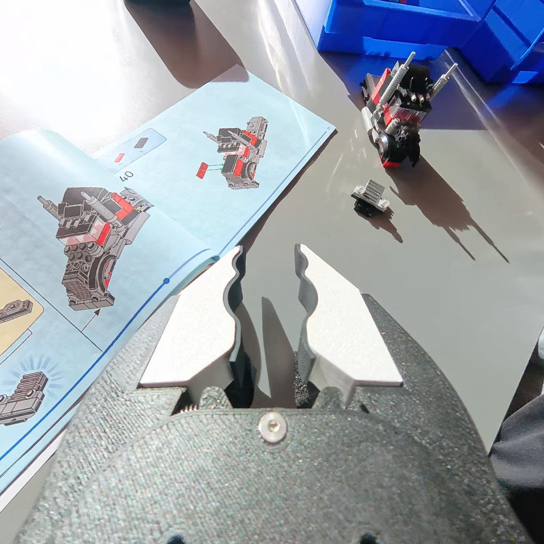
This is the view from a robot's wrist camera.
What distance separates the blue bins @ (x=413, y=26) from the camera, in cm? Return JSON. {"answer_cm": 26.5}
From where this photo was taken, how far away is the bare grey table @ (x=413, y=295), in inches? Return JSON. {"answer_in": 7.3}
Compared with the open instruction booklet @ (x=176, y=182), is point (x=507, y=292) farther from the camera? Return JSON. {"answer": true}
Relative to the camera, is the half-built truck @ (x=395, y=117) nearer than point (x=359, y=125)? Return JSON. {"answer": true}
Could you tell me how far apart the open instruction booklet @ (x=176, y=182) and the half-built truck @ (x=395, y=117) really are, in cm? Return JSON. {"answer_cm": 20.2}
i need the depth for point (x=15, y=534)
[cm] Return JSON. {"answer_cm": 10.1}
